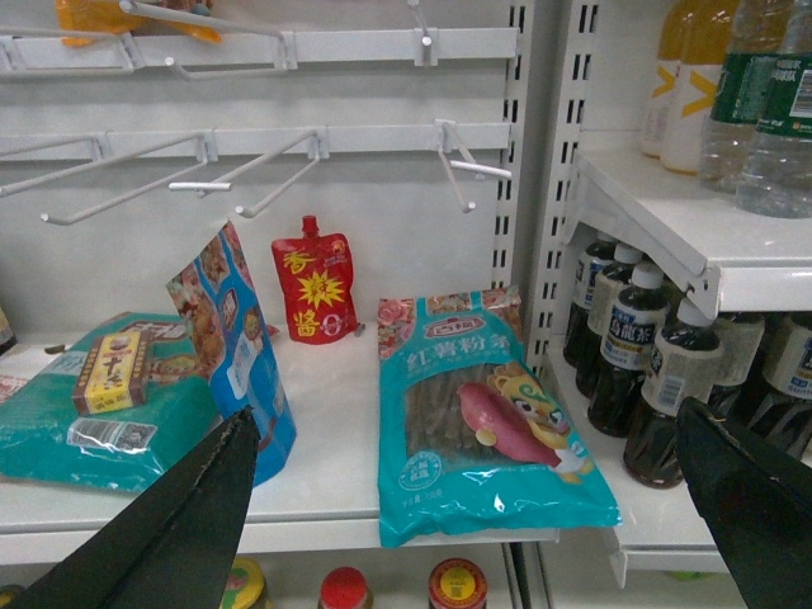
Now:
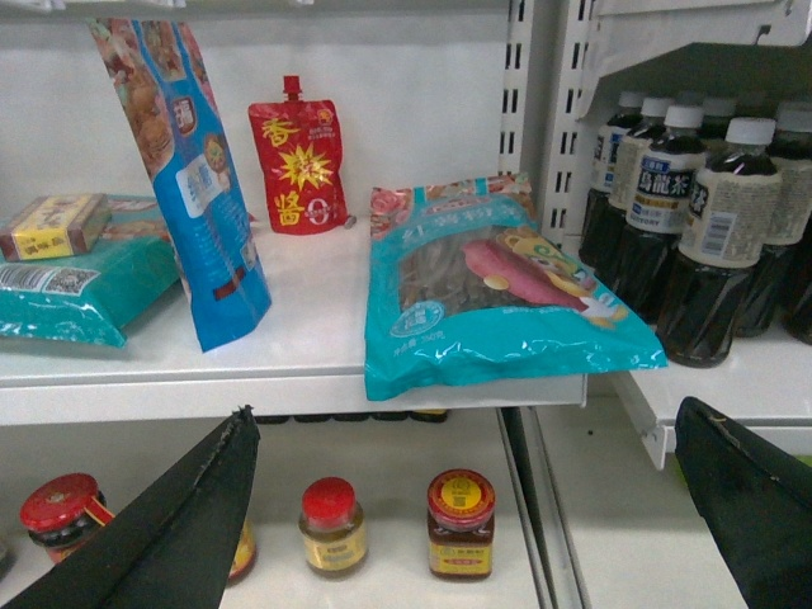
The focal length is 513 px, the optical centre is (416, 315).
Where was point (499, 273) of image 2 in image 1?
[488, 426]
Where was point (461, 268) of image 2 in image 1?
[457, 415]
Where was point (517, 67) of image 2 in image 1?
[507, 199]
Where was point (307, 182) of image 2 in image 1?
[322, 301]
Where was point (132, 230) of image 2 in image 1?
[176, 369]
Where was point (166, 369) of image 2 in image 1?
hidden
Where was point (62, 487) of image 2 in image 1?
hidden
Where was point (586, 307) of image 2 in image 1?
[559, 461]
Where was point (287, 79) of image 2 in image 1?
[305, 219]
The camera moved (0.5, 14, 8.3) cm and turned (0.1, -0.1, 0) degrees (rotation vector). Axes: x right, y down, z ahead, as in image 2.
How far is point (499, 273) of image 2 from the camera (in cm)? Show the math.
In image 1: (488, 426)
Lens distortion: small
Corrected for the turn = (488, 426) rotated by (-0.1, 0.1, 0) degrees = (489, 427)
Parallax in y = 427 - 273 = 154 px
Pixels from centre = 427 - 315 = 112 px
Depth = (focal length * move down - pixels from centre * move ahead) / parallax = (513 * 14 - 112 * 8.3) / 154 = (7182 - 929.6) / 154 = 6252.4 / 154 = 40.6 cm
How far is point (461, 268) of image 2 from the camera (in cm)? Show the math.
In image 1: (457, 415)
Lens distortion: small
Corrected for the turn = (457, 415) rotated by (-0.1, 0.1, 0) degrees = (458, 416)
Parallax in y = 416 - 268 = 148 px
Pixels from centre = 416 - 315 = 101 px
Depth = (focal length * move down - pixels from centre * move ahead) / parallax = (513 * 14 - 101 * 8.3) / 148 = (7182 - 838.3) / 148 = 6343.7 / 148 = 42.9 cm
